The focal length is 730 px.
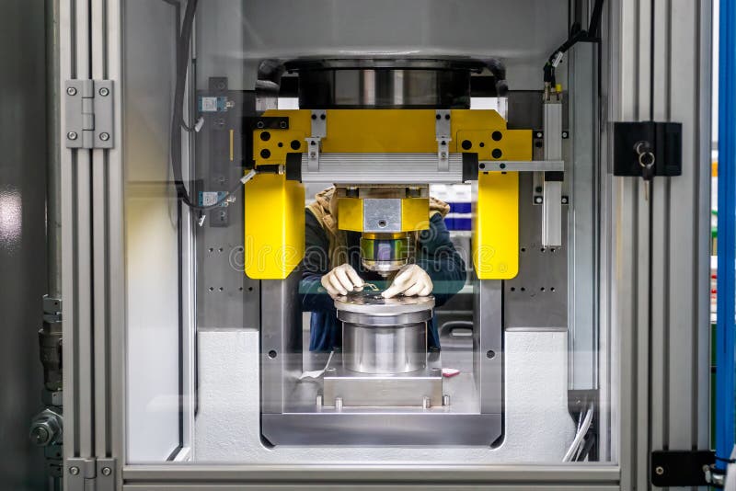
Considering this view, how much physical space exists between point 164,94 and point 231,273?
1.41 feet

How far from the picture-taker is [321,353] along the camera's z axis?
1.68 m

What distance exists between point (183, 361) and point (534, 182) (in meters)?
0.89

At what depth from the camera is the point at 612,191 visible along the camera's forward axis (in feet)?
4.49

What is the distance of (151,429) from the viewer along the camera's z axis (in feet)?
4.85

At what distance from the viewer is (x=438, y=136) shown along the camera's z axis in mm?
1650

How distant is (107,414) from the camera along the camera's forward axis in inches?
52.8

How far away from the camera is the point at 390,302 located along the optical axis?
65.4 inches

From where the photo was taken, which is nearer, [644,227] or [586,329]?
[644,227]

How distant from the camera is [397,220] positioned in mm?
1661

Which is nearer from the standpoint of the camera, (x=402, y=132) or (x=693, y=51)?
(x=693, y=51)

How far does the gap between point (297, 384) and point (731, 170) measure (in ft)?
3.30

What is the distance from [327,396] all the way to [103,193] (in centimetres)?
68

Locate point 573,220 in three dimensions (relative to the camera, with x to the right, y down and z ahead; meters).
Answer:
(0.45, -0.06, 1.61)

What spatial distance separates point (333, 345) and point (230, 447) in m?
0.32

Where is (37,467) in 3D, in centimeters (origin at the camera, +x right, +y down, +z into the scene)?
(-78, 52, 171)

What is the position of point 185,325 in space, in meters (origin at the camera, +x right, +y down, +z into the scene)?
(-0.42, 0.18, 1.67)

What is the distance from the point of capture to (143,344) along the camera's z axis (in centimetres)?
147

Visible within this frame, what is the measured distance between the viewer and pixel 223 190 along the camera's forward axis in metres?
1.67

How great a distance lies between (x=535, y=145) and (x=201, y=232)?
2.56 ft

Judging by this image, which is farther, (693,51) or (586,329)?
(586,329)
